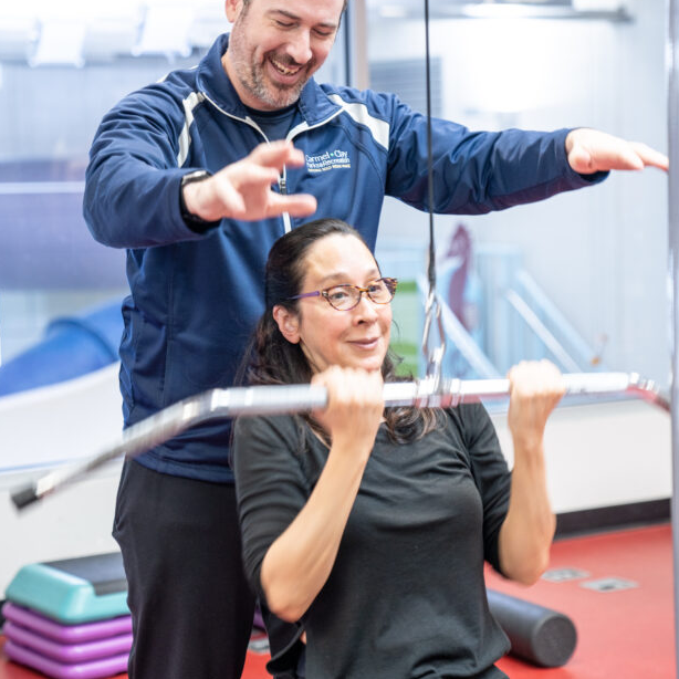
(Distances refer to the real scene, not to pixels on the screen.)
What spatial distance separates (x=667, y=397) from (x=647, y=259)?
4033mm

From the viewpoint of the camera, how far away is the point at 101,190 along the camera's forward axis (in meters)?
1.69

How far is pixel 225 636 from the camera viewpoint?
6.56 feet

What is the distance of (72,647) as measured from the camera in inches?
140

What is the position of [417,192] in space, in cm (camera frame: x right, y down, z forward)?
(15, -29, 223)

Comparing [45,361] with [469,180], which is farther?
[45,361]

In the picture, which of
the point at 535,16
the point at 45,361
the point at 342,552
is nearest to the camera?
the point at 342,552

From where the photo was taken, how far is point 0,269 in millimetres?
4250

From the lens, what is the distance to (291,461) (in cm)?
181

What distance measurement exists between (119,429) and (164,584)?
8.08 feet

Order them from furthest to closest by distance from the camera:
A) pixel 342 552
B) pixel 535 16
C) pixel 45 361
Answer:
pixel 535 16 → pixel 45 361 → pixel 342 552

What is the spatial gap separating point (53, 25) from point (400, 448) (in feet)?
9.88

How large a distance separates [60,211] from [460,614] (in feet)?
9.85

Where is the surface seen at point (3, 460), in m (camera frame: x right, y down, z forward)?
(-1.23, 0.44, 4.14)

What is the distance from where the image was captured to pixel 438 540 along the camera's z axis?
1816 millimetres

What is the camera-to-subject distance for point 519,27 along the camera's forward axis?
517cm

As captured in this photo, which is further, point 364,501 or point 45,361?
point 45,361

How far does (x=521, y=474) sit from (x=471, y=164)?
1.96 ft

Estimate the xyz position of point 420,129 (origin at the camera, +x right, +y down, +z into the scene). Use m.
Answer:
(0.16, -0.40, 2.15)

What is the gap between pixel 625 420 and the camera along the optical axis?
5294 mm

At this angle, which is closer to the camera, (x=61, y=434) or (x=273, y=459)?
(x=273, y=459)

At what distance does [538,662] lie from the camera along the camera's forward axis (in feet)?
11.6

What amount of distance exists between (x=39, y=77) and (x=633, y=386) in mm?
3319
